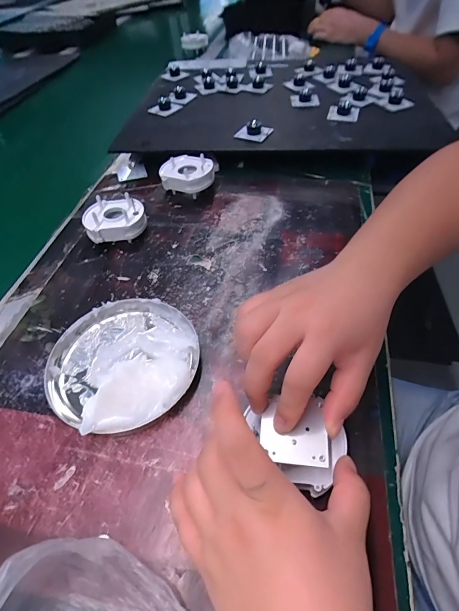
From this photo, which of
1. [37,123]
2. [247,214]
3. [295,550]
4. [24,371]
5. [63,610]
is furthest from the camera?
[37,123]

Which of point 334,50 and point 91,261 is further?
point 334,50

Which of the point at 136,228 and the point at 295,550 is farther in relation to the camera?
the point at 136,228

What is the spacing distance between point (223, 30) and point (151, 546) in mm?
1191

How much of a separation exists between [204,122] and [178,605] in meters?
0.570

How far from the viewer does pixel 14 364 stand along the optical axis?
31.6 centimetres

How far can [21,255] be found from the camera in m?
0.858

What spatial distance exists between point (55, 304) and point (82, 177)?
58.9 cm

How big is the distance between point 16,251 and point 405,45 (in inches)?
42.76

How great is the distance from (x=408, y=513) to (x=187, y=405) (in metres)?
0.264

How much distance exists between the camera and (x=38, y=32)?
1.083m

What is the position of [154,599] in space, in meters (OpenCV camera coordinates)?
(-0.043, 0.169, 0.200)

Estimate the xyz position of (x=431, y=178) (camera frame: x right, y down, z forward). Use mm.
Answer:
(179, -112, 308)

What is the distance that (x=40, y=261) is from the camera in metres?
0.404

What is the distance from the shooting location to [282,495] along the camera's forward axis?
0.169m

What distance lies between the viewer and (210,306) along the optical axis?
35.0 centimetres

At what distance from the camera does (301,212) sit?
439 mm

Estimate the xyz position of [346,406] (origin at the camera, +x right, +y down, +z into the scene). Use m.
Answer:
(0.074, 0.064, 0.219)

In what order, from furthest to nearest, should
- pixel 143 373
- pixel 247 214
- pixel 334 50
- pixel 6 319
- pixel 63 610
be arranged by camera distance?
pixel 334 50
pixel 247 214
pixel 6 319
pixel 143 373
pixel 63 610

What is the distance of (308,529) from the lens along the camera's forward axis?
16.5cm

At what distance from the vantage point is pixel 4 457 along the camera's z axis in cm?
26.1

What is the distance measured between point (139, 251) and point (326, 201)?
9.67 inches

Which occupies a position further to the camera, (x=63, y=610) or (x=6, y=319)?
(x=6, y=319)
